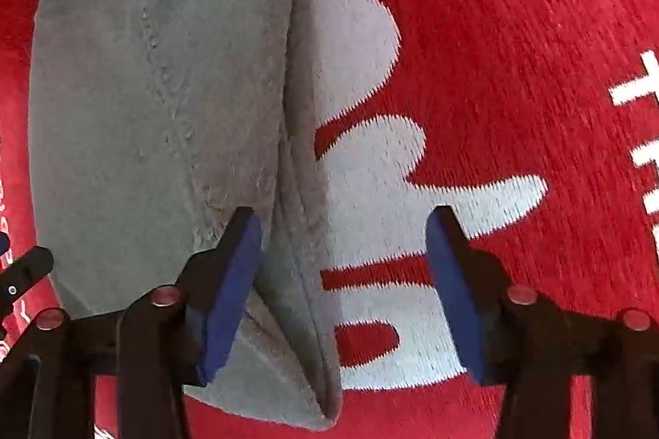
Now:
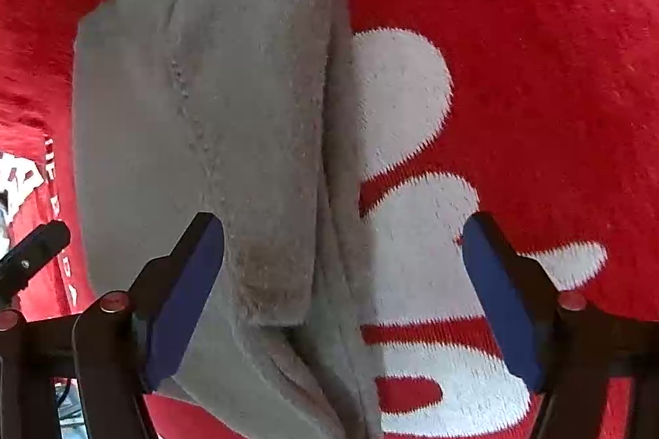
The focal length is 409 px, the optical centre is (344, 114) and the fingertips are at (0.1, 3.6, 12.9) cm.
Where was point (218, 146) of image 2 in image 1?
[185, 90]
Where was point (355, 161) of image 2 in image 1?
[312, 108]
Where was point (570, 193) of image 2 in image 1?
[509, 132]
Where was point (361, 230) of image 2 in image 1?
[317, 173]
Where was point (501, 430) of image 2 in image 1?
[461, 374]
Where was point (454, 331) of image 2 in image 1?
[406, 269]
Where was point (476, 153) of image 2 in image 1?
[422, 97]
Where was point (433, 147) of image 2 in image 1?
[383, 92]
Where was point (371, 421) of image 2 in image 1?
[331, 368]
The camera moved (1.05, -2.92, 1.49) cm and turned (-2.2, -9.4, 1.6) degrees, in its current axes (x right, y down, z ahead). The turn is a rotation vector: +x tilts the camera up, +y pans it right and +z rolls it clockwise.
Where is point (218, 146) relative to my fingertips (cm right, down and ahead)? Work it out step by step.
Match in image 1: (185, 90)
Lens distortion: small
Without the rotation = (185, 90) rotated by (2.2, 9.4, -1.6) degrees = (257, 79)
Disparity in y = 79 - 146 = -67 px
Pixels from centre = 79 - 114 = -35 px
Depth = (focal length * move down - pixels from centre * move ahead) / disparity = (409 * (-2.92) - (-35) * 1.49) / (-67) = (-1194.28 - (-52.15)) / (-67) = -1142.13 / (-67) = 17.0 cm
Right of the camera ≈ -5.4 cm
Down from the camera ≈ 1.4 cm
From the fingertips = (right, down, depth) - fingertips = (-5.4, 1.4, 17.0) - (0.1, 3.6, 12.9) = (-5.5, -2.2, 4.1) cm
If I closed now, would that point be between the fingertips? no
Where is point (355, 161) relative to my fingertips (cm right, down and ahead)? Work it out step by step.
Match in image 1: (312, 108)
Lens distortion: small
Without the rotation = (312, 108) rotated by (2.2, 9.4, -1.6) degrees = (379, 92)
Disparity in y = 92 - 161 = -69 px
Pixels from centre = 92 - 114 = -22 px
Depth = (focal length * move down - pixels from centre * move ahead) / disparity = (409 * (-2.92) - (-22) * 1.49) / (-69) = (-1194.28 - (-32.78)) / (-69) = -1161.5 / (-69) = 16.8 cm
Right of the camera = (x - centre x) * depth / focal length = (355 - 344) * 16.8 / 409 = 0.5 cm
Down from the camera = (y - centre y) * depth / focal length = (161 - 114) * 16.8 / 409 = 1.9 cm
From the fingertips = (right, down, depth) - fingertips = (0.5, 1.9, 16.8) - (0.1, 3.6, 12.9) = (0.4, -1.7, 3.9) cm
If I closed now, would that point be between the fingertips? no
